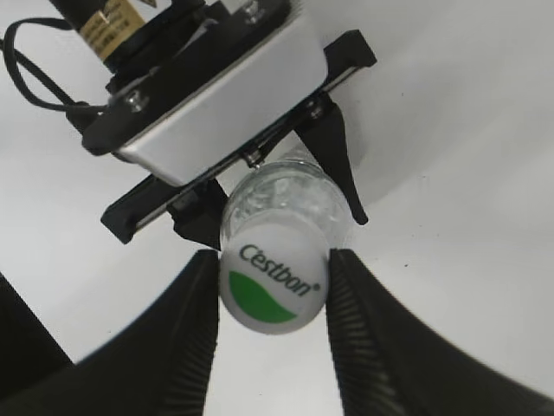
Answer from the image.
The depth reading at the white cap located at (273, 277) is 10.7 centimeters.
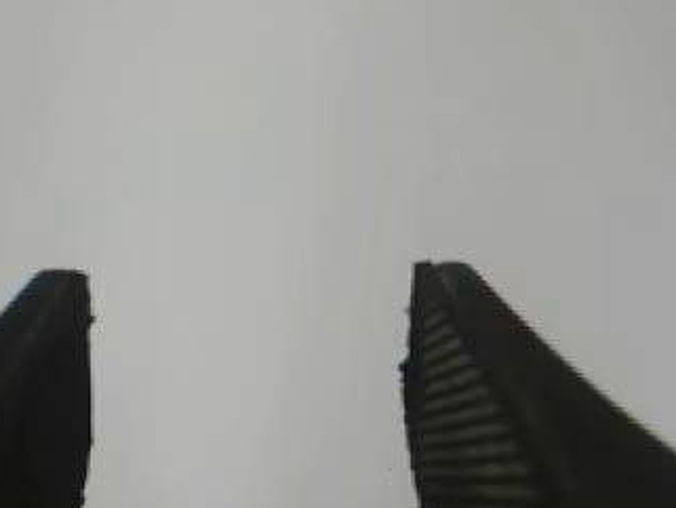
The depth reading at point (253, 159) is 40.7 centimeters.
